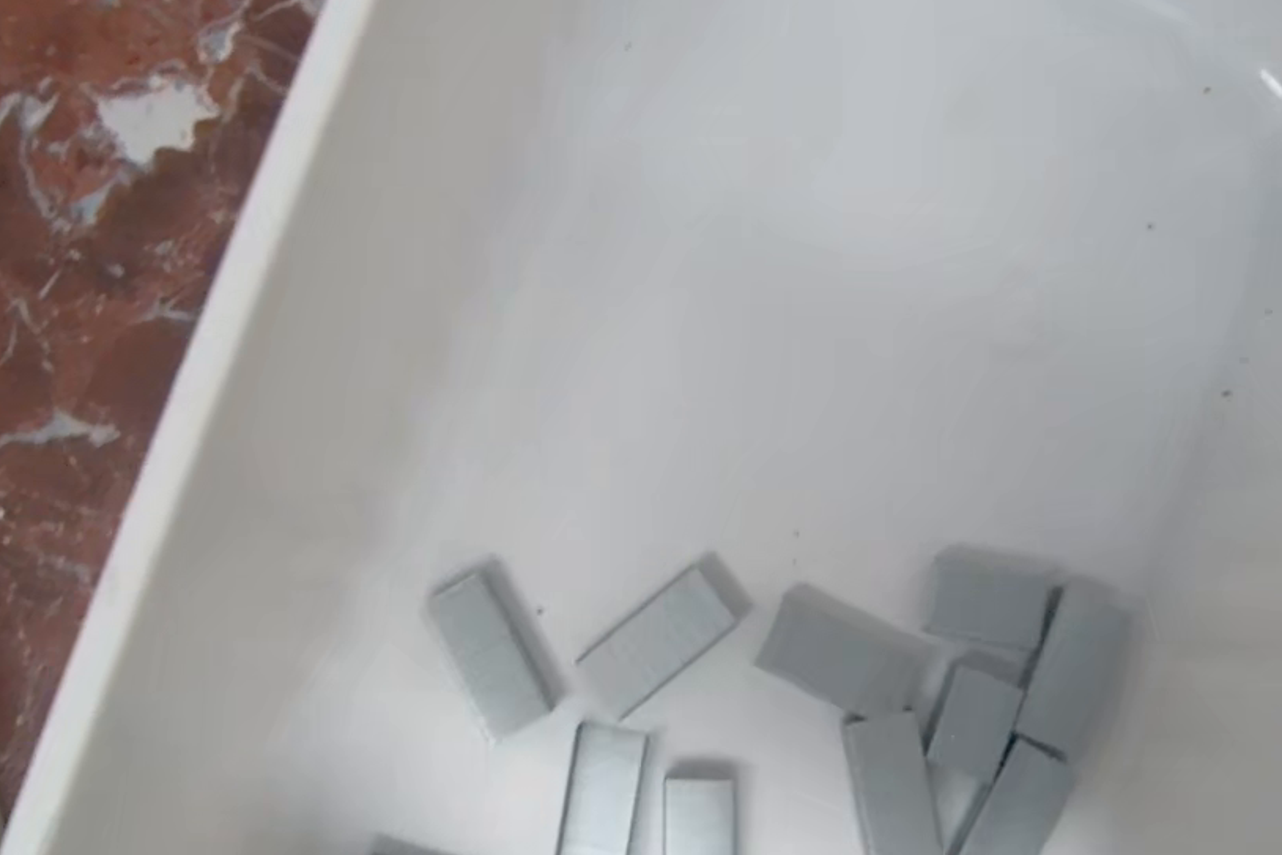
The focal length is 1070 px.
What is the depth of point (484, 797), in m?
0.192
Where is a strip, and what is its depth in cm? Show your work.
Position in the image: (676, 627)
Edges: (591, 695), (726, 585)
Size in the image = √((726 − 591)² + (695 − 585)²) = 174 px
Physical size ≈ 3.0 cm
Depth = focal length × physical size / size in the image = 1070 × 3.0 / 174 = 18.4 cm
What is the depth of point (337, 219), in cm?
14.3
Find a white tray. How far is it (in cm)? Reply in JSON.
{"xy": [1011, 88], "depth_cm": 19.2}
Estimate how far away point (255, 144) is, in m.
0.198
